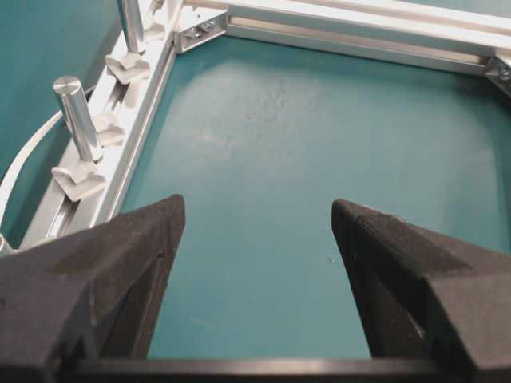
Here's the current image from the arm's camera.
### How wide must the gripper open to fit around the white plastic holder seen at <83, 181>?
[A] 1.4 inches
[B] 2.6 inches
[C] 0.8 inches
[C]

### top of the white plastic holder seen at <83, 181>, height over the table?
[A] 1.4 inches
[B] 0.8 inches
[A]

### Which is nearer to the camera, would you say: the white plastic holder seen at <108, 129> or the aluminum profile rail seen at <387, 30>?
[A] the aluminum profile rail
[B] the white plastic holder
[B]

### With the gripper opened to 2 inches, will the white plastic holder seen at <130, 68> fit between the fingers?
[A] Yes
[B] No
[A]

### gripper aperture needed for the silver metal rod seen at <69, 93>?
0.4 inches

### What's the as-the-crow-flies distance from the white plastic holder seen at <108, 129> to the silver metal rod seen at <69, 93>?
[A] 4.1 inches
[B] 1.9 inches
[B]

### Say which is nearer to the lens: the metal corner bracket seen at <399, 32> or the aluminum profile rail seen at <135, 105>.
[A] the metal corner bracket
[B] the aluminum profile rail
[B]

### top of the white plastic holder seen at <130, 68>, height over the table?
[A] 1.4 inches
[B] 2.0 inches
[A]

